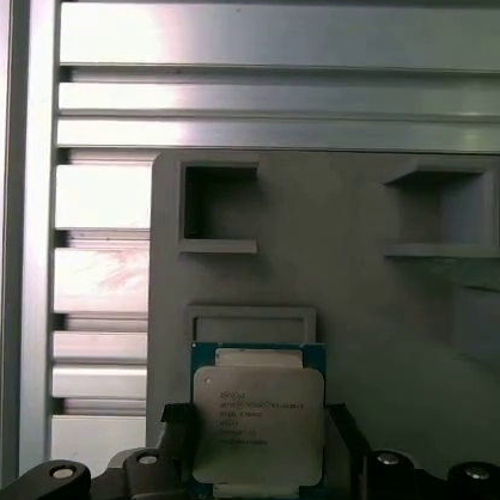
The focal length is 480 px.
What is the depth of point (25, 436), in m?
0.23
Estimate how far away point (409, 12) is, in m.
0.23
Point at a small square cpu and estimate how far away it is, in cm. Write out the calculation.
Pixel: (257, 394)
Edge pixels: (199, 421), (323, 421)
Size in pixels = 323 - 199 = 124 px
Physical size ≈ 4.0 cm
Distance from the camera = focal length · physical size / size in pixels = 480 · 4.0 / 124 = 15.5 cm
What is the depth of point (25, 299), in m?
0.23
